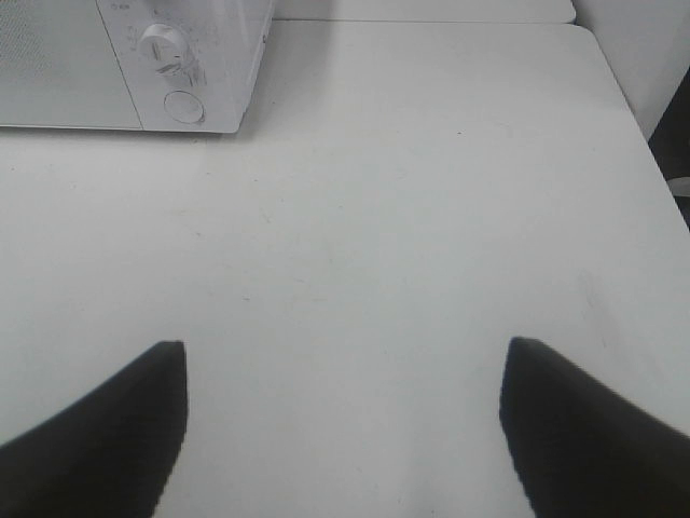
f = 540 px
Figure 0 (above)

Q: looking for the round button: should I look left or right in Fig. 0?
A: left
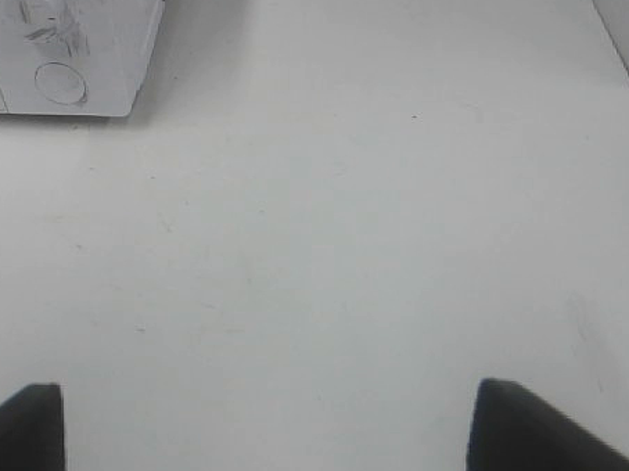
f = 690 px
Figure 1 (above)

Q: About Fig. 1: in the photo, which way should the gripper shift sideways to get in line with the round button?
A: left
